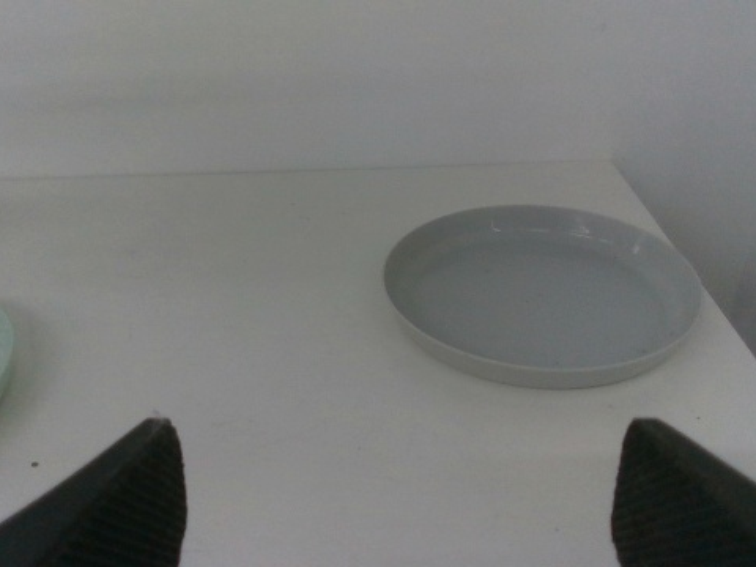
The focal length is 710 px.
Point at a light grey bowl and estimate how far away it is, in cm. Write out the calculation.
Location: (545, 296)
Opposite edges: (385, 281), (696, 312)
Size in the image = sqrt((696 - 385)^2 + (312 - 281)^2) = 313 px
Physical size ≈ 17.9 cm
Distance from the camera = focal length * physical size / size in the image = 710 * 17.9 / 313 = 40.6 cm
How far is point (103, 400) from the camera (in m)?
0.373
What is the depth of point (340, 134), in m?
0.613
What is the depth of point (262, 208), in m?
0.563
